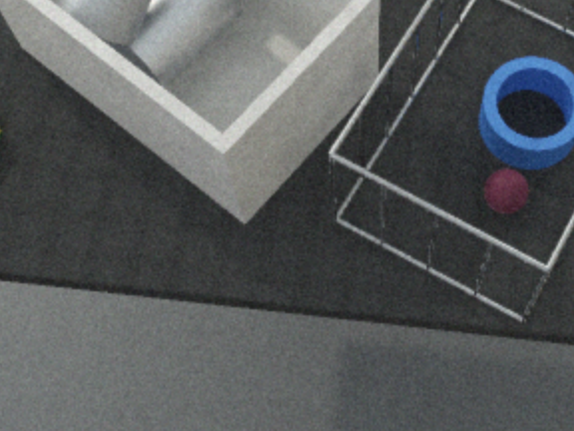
Give me the range from the camera to the spot at x=50, y=368. A rough figure will do. Don't use digits.
Answer: Seventy-three inches.
Estimate how far from the lens the ball at pixel x=507, y=190 is. A rough figure will do. Don't use digits.
Answer: Forty inches.
Estimate depth: the spot at x=293, y=182. A rough figure will do. Don't use digits.
Answer: Forty-two inches.
Tell me how far into the scene the spot at x=92, y=82 sits, measured from the camera. A rough figure will do. Don't use digits.
Answer: Forty-one inches.
